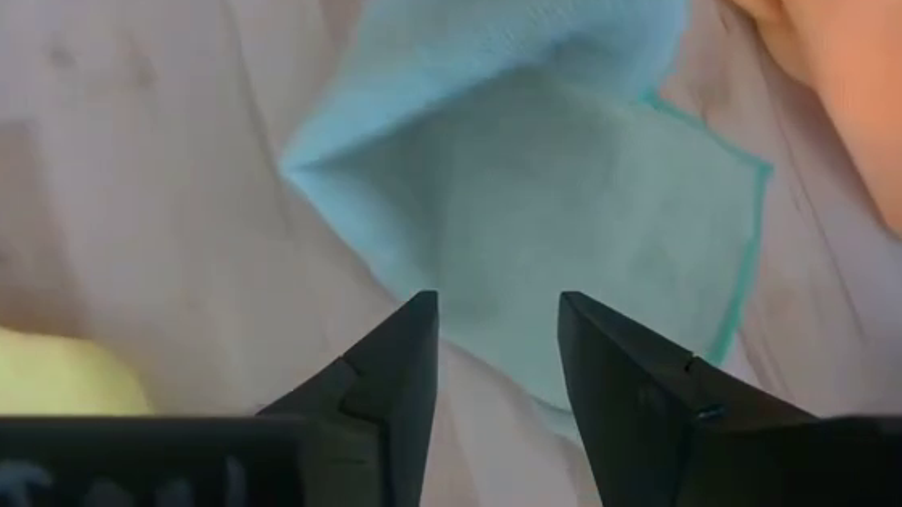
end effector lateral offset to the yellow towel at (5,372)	17 cm left
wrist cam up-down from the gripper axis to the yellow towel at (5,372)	6 cm down
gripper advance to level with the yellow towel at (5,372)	6 cm
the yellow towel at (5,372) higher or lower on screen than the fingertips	lower
